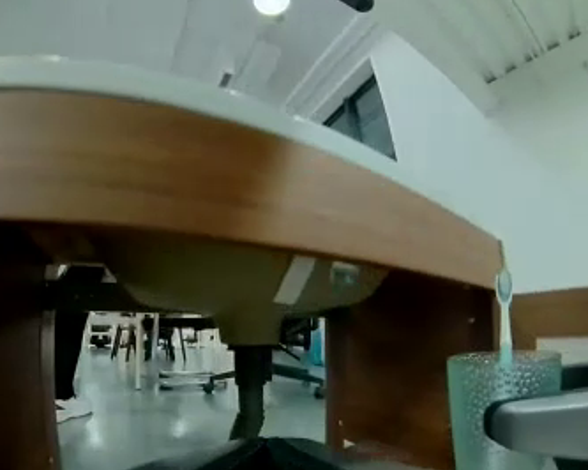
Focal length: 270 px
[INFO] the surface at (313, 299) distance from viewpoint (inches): 11.2
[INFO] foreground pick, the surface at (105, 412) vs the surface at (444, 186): surface at (105, 412)
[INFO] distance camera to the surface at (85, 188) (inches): 3.8
